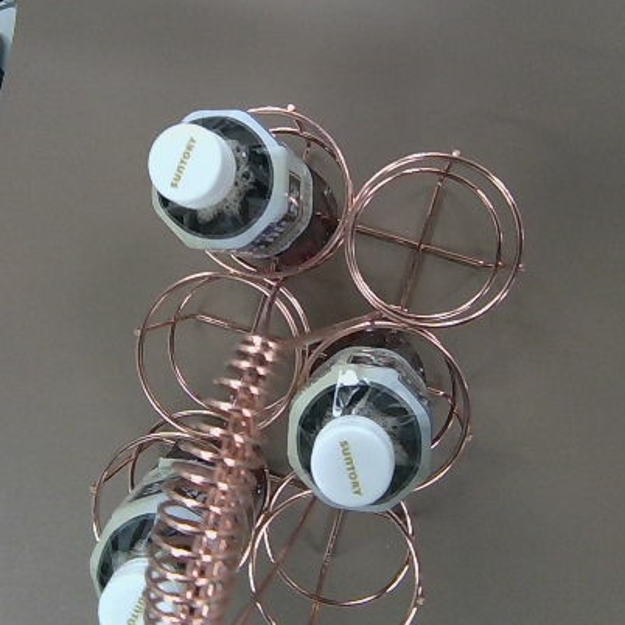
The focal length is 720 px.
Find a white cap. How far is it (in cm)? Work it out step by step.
Position in the image: (192, 162)
Edge pixels: (152, 145), (233, 189)
Apparent size = √((233 − 152)² + (189 − 145)²) = 92 px
Real size ≈ 3.8 cm
Distance from the camera = focal length × real size ÷ apparent size = 720 × 3.8 ÷ 92 = 29.7 cm
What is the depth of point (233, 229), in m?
0.330
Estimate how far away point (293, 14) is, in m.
0.490
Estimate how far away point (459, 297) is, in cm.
47.4
